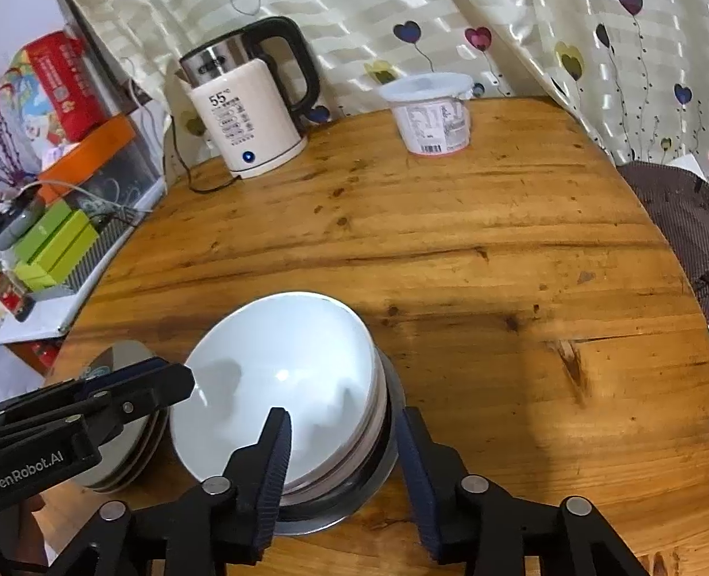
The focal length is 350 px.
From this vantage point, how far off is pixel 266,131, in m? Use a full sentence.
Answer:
Measured from the camera, pixel 266,131 is 0.497m away.
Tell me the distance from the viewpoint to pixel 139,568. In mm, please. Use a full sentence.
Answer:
The camera sees pixel 139,568 at a depth of 48mm.
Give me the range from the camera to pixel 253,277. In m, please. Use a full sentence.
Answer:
Looking through the camera, pixel 253,277 is about 0.348m away.
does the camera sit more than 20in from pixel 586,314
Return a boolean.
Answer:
False
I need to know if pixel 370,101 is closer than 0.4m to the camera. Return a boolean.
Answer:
False
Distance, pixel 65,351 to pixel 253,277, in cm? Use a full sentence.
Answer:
The estimated distance from pixel 253,277 to pixel 65,351 is 34.6cm.
